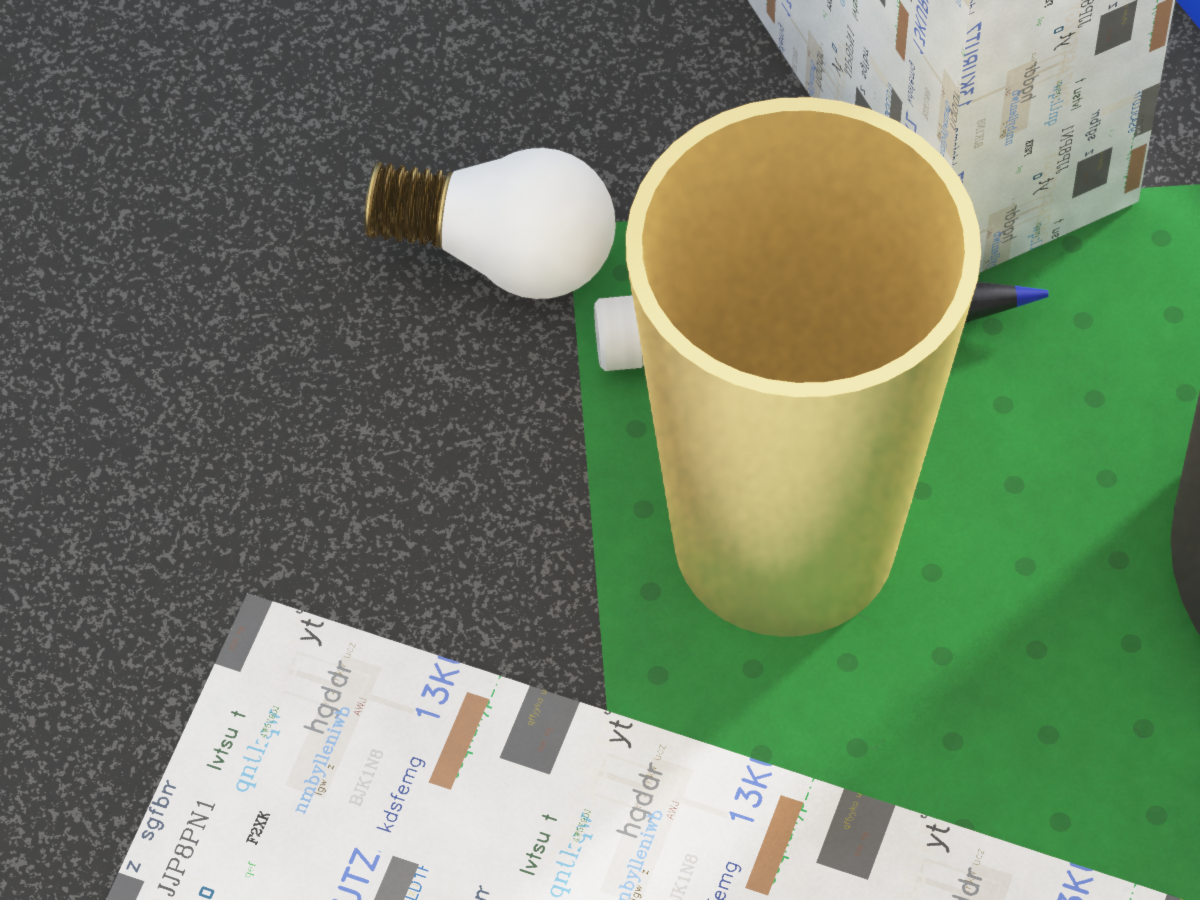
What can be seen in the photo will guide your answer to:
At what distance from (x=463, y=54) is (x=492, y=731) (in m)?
0.168

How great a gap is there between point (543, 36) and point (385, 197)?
6.9 centimetres

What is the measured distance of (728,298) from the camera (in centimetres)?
88.5

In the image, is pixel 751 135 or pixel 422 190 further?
pixel 422 190

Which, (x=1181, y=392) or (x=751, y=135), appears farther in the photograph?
(x=1181, y=392)

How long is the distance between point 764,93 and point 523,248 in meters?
0.082

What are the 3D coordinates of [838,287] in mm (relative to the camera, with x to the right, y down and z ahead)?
(48, -32, 885)

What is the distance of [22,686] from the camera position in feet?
2.986

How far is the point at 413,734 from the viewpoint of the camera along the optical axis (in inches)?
35.57

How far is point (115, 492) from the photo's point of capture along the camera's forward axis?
933 millimetres

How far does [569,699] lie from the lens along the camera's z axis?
907 mm

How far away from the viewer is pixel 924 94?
91.0 cm

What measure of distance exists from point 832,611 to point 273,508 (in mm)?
120

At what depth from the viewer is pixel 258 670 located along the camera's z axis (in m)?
0.911

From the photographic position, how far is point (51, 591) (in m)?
0.921

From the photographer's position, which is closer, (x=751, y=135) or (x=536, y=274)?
(x=751, y=135)

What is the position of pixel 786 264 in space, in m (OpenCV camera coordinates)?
(0.037, -0.037, 0.881)

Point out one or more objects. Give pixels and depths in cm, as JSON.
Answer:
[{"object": "bulb", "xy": [503, 218], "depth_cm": 93.2}]
